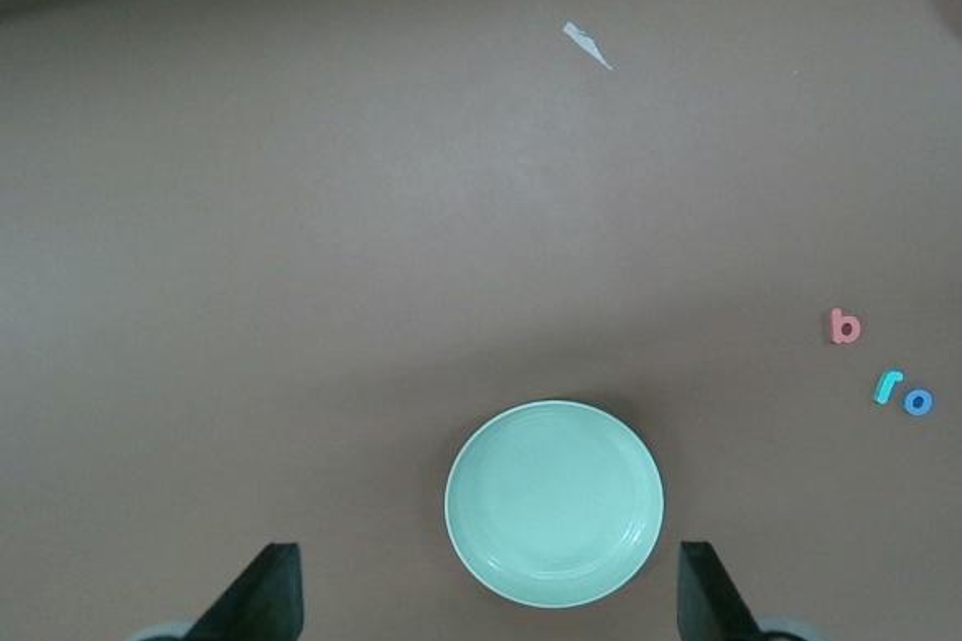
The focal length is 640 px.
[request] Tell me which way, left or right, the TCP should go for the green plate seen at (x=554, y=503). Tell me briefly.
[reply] To center on the green plate seen at (x=554, y=503), the arm must translate right.
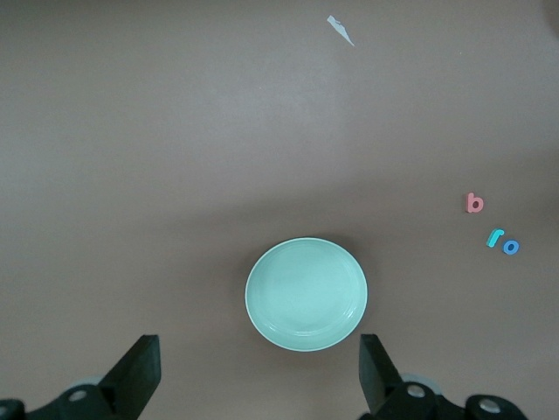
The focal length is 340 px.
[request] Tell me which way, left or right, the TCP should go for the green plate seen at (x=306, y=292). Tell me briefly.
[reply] To center on the green plate seen at (x=306, y=292), the arm must translate right.
